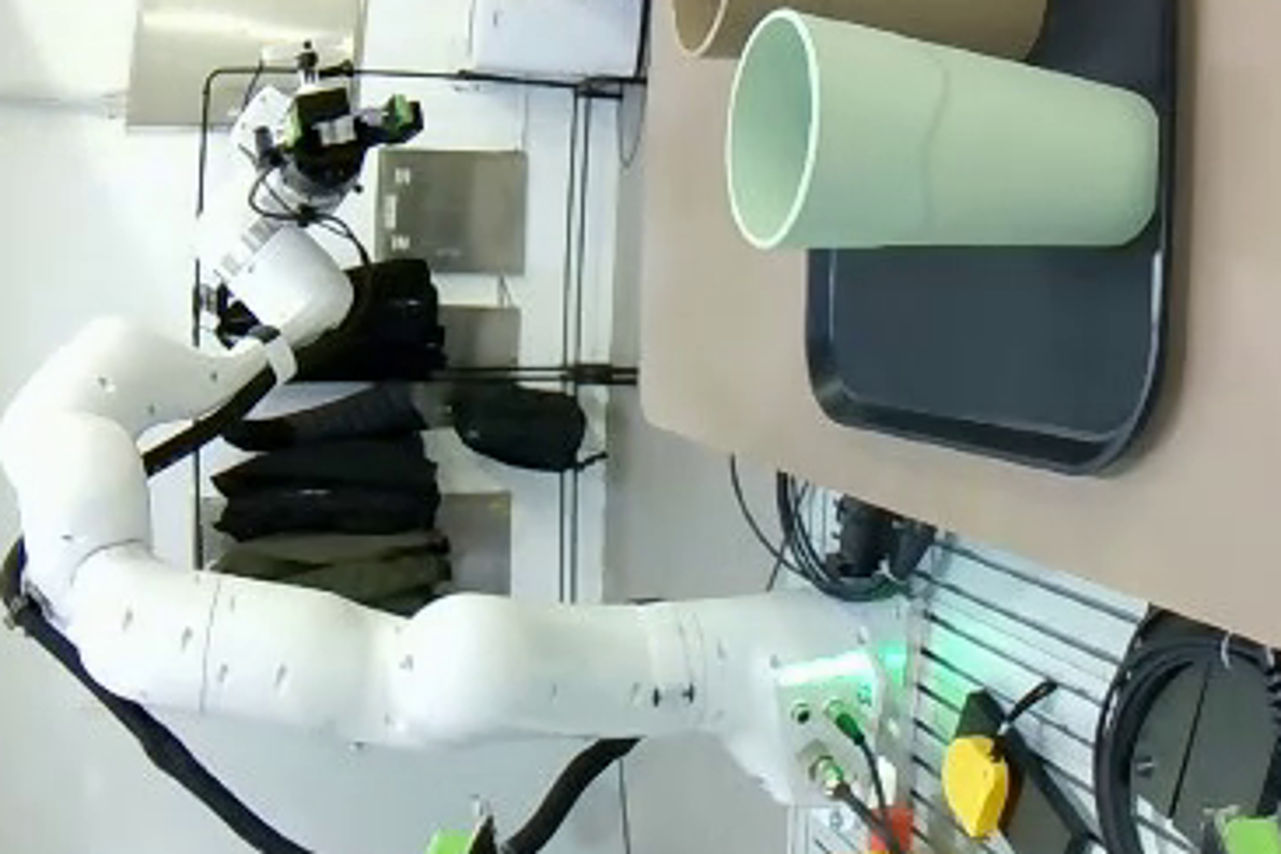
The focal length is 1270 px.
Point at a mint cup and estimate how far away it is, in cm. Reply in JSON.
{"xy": [873, 141], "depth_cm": 42.0}
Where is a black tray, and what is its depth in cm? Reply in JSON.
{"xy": [1020, 355], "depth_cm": 58.9}
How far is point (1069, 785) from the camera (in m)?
0.800
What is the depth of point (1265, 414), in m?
0.442
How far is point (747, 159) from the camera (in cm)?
48.4
